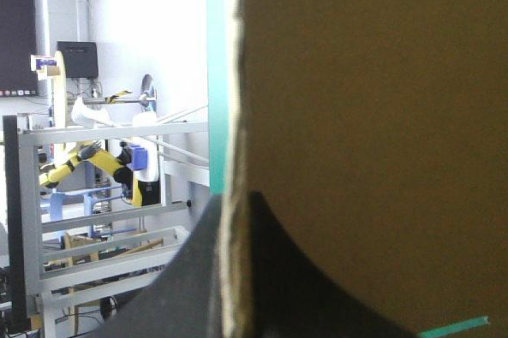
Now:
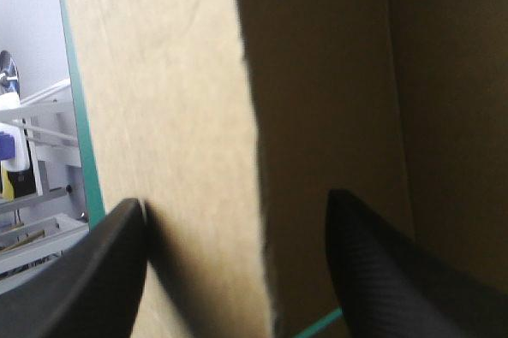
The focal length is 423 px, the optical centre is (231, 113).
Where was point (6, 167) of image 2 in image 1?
[138, 177]
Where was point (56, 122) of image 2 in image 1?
[184, 141]
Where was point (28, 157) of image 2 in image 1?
[157, 170]
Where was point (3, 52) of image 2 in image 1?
[146, 76]
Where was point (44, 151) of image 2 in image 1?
[171, 165]
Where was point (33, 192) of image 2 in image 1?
[158, 202]
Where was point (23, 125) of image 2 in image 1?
[156, 141]
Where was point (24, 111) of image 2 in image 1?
[158, 129]
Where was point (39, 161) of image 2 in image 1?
[166, 174]
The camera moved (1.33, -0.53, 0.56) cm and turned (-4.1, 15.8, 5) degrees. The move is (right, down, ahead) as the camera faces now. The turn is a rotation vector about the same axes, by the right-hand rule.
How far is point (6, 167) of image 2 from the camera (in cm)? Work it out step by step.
In image 1: (138, 177)
Lens distortion: small
Corrected for the turn = (138, 177) rotated by (4.1, -15.8, -5) degrees = (11, 165)
Disparity in x = 11 - 6 = 5 px, too small to triangulate
Depth ≈ 253.5 cm
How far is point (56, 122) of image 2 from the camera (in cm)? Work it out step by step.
In image 1: (184, 141)
Lens distortion: small
Corrected for the turn = (184, 141) rotated by (4.1, -15.8, -5) degrees = (61, 121)
Disparity in x = 61 - 56 = 5 px, too small to triangulate
Depth ≈ 244.0 cm
